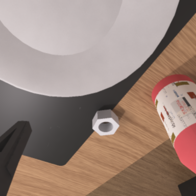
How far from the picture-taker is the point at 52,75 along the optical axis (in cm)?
18.8

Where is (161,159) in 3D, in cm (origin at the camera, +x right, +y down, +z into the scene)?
(53.6, 51.4, 143.5)

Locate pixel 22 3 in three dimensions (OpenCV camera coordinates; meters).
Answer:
(-0.067, -0.085, 0.152)

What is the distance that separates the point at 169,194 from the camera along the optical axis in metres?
1.830

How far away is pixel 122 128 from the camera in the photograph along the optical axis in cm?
25.9

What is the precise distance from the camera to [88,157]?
11.85 inches

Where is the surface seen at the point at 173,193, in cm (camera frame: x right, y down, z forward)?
(80.8, 102.6, 182.5)

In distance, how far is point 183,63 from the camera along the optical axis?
19.6cm

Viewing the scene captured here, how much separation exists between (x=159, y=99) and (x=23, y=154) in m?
0.239

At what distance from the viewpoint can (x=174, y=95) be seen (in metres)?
0.179

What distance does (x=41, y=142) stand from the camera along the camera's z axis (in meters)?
0.273

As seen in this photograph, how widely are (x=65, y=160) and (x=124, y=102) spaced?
162 millimetres

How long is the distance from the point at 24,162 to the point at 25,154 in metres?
0.028

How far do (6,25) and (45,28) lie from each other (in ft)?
0.121

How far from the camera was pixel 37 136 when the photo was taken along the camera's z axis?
0.865 ft

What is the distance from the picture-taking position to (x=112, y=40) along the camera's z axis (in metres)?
0.171
